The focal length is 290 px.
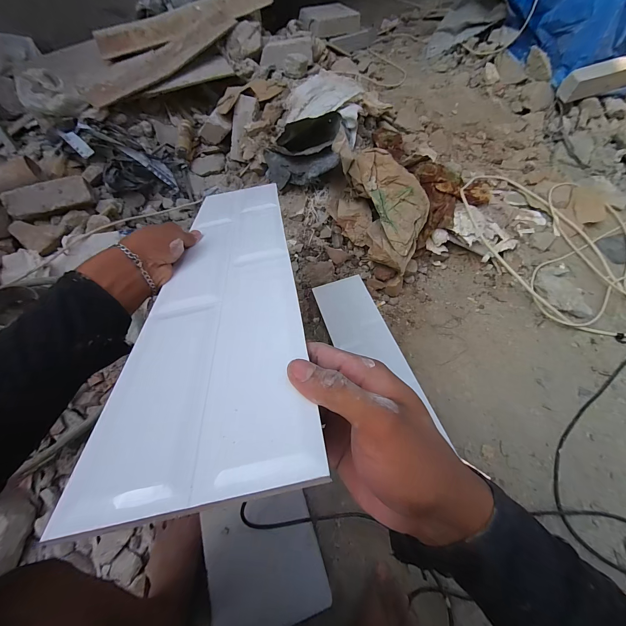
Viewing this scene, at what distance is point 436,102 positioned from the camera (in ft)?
3.685

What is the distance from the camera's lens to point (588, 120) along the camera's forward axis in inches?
40.36

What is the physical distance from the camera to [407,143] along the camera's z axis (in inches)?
41.47

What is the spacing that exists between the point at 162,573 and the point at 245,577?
0.169 meters

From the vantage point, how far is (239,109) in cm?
95.6

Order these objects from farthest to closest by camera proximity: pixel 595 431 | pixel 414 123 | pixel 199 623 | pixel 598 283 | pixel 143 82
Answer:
pixel 414 123 → pixel 143 82 → pixel 598 283 → pixel 595 431 → pixel 199 623

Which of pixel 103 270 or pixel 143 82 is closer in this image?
pixel 103 270

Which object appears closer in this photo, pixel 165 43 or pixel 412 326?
pixel 412 326

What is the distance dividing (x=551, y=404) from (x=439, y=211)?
1.877ft

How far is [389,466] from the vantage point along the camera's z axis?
0.154 metres

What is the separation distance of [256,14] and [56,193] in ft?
3.655

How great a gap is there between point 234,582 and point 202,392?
512mm

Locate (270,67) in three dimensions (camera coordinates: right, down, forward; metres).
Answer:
(-0.151, -0.881, 1.045)

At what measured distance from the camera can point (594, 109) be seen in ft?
3.381

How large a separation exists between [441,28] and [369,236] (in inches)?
47.94

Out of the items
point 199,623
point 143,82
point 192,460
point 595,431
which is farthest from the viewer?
point 143,82

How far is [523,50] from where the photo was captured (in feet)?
3.626

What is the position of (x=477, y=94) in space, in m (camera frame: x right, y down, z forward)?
(0.634, -0.844, 1.125)

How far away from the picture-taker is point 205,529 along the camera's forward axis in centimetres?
54.1

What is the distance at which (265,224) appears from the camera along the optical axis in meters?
0.425

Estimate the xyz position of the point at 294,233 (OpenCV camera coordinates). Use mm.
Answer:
(-57, -240, 882)

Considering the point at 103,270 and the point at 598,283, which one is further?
the point at 598,283

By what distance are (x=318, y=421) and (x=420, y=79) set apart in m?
1.544
